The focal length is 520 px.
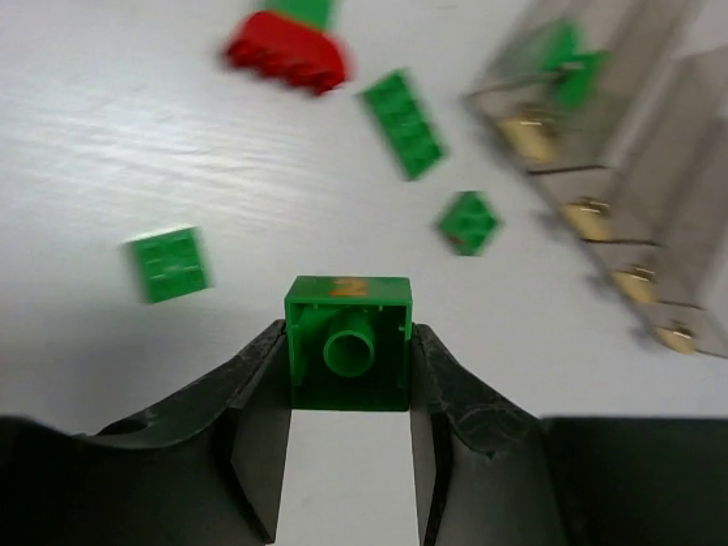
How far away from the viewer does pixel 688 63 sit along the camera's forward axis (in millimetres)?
459

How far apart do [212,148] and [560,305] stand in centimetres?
28.9

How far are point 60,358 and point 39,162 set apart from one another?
0.093m

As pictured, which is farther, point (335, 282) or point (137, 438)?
point (335, 282)

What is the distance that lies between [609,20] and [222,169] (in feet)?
1.128

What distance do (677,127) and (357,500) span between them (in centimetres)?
38.4

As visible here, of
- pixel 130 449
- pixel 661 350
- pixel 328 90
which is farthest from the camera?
pixel 661 350

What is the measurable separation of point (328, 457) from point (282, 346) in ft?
0.719

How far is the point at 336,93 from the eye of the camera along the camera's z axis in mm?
305

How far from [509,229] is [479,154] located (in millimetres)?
60

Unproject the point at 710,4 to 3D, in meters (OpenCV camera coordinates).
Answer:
(0.292, -0.226, 0.425)

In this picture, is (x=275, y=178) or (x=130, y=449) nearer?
(x=130, y=449)

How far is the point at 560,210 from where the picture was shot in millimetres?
390

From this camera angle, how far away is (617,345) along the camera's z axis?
449 millimetres

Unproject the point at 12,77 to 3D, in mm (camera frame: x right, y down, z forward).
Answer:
(-158, -88, 231)

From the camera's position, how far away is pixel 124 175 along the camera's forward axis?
10.03 inches

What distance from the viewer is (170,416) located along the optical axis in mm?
80

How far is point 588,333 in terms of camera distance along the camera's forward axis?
1.407 feet

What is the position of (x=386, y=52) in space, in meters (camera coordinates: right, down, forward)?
(0.014, -0.137, 0.319)

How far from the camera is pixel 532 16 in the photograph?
373 millimetres

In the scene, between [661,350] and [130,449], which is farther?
[661,350]

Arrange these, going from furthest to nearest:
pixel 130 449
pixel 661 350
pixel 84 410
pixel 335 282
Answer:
1. pixel 661 350
2. pixel 84 410
3. pixel 335 282
4. pixel 130 449

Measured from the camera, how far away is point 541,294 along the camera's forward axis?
399mm
